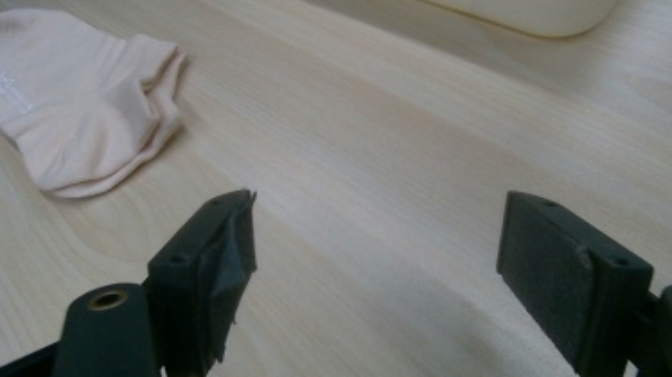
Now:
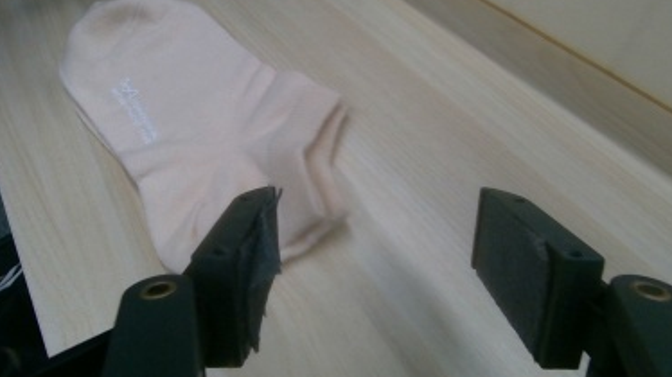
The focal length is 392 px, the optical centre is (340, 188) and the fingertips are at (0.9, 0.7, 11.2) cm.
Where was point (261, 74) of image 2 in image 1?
[116, 46]
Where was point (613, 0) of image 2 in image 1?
out of view
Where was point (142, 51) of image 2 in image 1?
[16, 51]
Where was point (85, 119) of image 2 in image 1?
out of view
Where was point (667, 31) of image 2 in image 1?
out of view
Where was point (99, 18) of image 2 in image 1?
out of view
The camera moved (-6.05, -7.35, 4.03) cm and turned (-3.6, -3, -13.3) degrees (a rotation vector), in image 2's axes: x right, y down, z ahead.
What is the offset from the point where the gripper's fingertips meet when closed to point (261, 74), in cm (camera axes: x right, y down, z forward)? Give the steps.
Same point in image 1: (116, 46)
Lens distortion: small
Without the rotation = (116, 46) rotated by (3.6, 3, 13.3) degrees = (177, -24)
Shift in y = -24 - 74 = -98 px
Pixels from centre = -24 - 188 = -212 px
Depth = (focal length × move down - pixels from centre × move ahead) / shift = (392 × (-7.35) - (-212) × 4.03) / (-98) = (-2881.2 - (-854.36)) / (-98) = -2026.84 / (-98) = 20.7 cm
Right of the camera = (x - centre x) × depth / focal length = (261 - 340) × 20.7 / 392 = -4.2 cm
Down from the camera = (y - centre y) × depth / focal length = (74 - 188) × 20.7 / 392 = -6.0 cm
Offset = (right, down, depth) - fingertips = (-4.2, -6.0, 20.7) - (0.9, 0.7, 11.2) = (-5.1, -6.7, 9.5) cm
Between the fingers? no
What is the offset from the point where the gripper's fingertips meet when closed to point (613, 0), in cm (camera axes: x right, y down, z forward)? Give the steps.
Same point in image 1: out of view, so can't triangulate
Depth by eye ≈ 15.3 cm
Right of the camera ≈ 10.8 cm
Down from the camera ≈ -7.4 cm
Offset = (right, down, depth) - fingertips = (10.8, -7.4, 15.3) - (0.9, 0.7, 11.2) = (9.9, -8.1, 4.1) cm
Between the fingers? no
